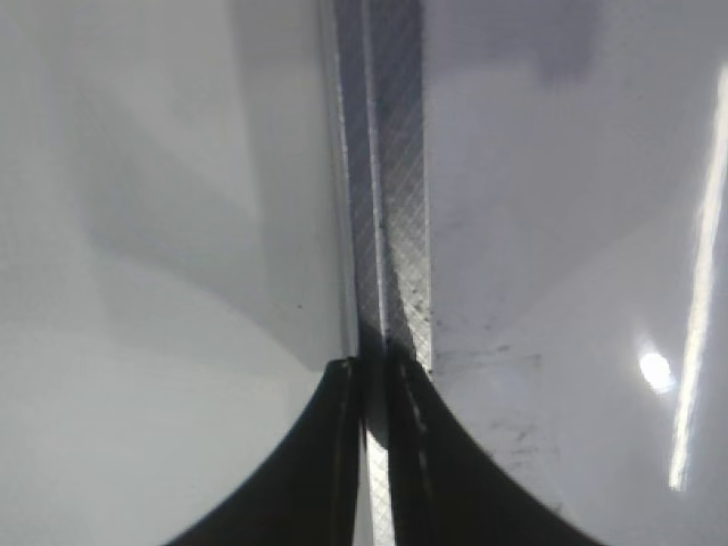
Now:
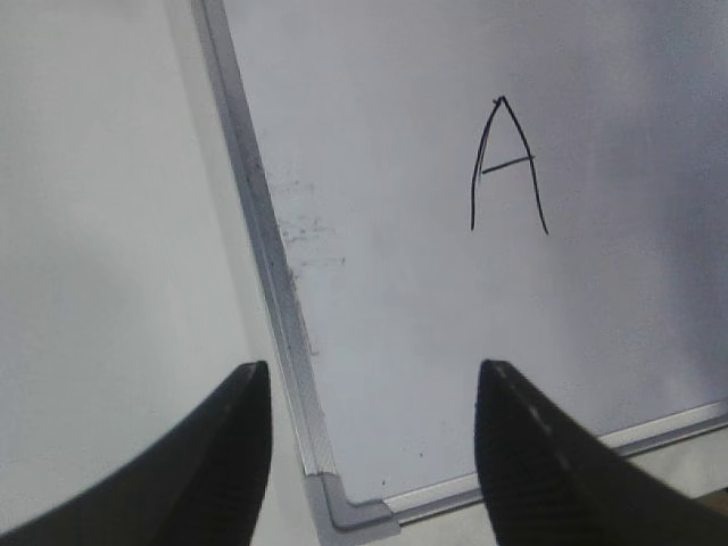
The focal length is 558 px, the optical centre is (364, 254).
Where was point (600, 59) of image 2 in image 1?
out of view
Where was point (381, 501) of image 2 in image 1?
out of view
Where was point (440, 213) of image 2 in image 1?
out of view
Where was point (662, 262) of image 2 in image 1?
out of view
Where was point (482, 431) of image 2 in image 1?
on the gripper
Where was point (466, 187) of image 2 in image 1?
out of view
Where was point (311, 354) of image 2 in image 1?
out of view
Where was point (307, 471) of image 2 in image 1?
out of view
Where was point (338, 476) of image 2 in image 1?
out of view
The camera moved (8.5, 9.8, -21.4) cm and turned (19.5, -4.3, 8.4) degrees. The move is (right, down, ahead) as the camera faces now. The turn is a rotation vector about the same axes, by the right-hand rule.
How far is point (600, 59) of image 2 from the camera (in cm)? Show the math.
In image 1: out of view, so can't triangulate
Depth ≈ 35.6 cm
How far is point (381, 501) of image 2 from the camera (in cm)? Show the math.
In image 1: out of view, so can't triangulate
Depth ≈ 33.2 cm
